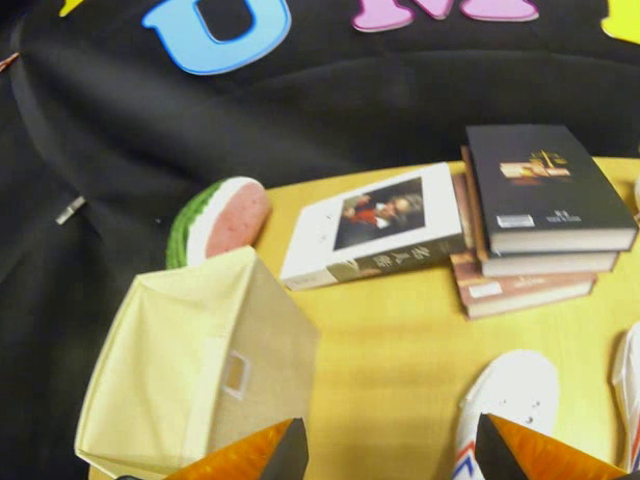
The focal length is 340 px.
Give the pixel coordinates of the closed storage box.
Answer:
(197, 368)

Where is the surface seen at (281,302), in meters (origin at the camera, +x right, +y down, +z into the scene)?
(-0.044, 0.077, 0.368)

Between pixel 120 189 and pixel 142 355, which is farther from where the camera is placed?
pixel 120 189

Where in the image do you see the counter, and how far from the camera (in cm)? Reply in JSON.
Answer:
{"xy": [382, 357], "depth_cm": 38.0}

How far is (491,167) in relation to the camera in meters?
0.391

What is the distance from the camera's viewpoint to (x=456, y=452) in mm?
232

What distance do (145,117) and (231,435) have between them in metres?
0.904

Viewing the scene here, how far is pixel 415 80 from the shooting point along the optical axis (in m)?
0.644

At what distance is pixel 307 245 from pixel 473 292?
10.60 inches

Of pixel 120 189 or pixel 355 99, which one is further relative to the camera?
pixel 120 189

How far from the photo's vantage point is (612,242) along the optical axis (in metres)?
0.262

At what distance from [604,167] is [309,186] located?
25.41 inches

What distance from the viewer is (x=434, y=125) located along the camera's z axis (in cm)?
71.0

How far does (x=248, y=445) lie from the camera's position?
0.354 ft

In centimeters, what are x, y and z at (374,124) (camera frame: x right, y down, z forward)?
(11.3, -31.2, 74.6)

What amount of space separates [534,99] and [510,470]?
0.793m

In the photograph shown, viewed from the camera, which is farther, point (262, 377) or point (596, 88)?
point (596, 88)

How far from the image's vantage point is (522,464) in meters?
0.072

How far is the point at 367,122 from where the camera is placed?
745 millimetres
